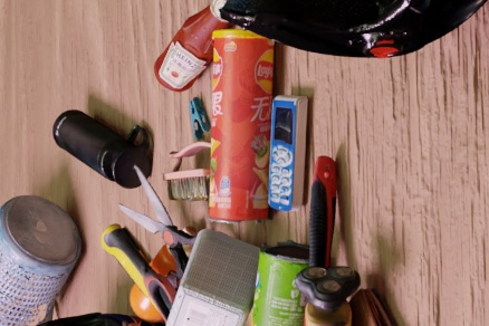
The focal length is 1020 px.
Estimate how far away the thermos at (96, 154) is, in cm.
153.9
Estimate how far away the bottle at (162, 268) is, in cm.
134.1
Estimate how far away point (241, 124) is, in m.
1.119
